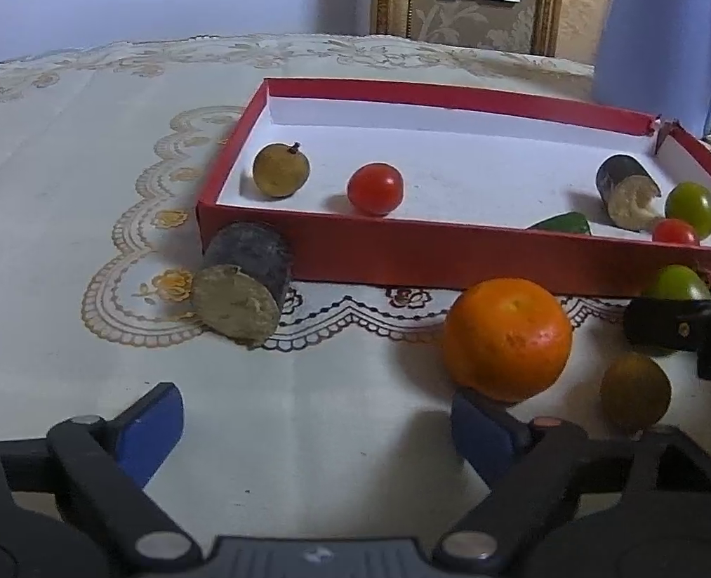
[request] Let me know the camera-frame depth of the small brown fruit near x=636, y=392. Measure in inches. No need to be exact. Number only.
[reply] 6
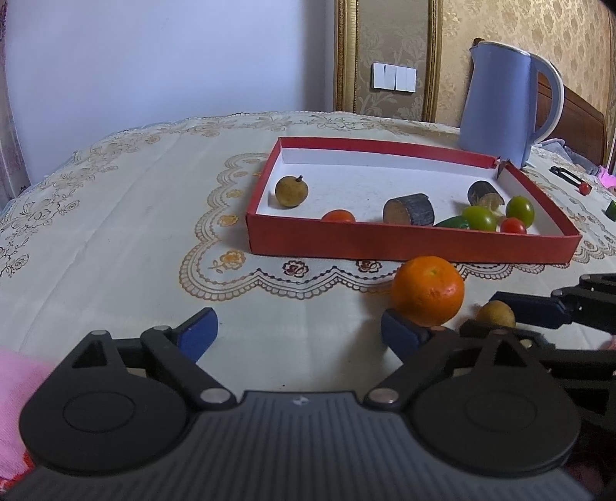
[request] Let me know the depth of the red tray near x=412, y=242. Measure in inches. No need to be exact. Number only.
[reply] 7
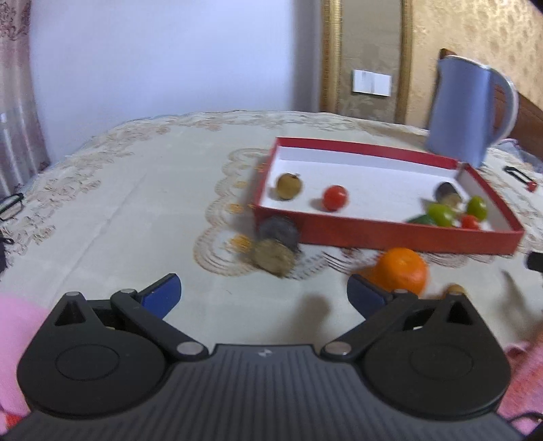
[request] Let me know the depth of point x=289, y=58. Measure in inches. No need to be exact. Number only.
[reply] 32
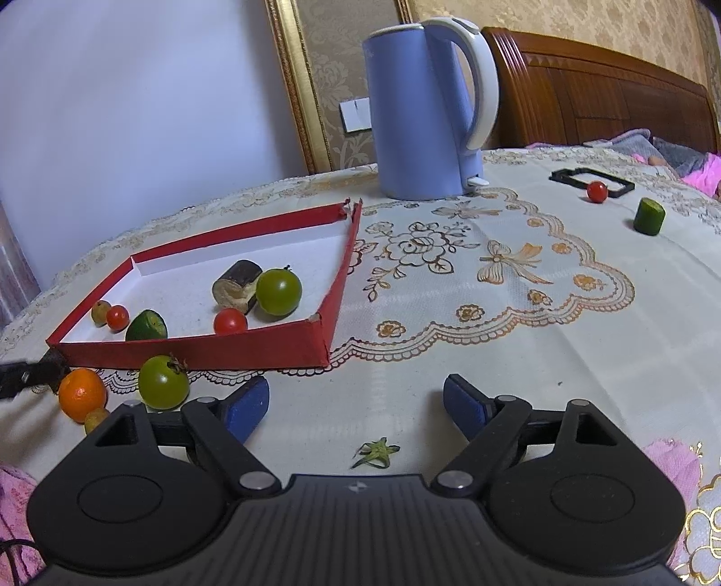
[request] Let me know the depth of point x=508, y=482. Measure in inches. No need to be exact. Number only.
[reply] 2
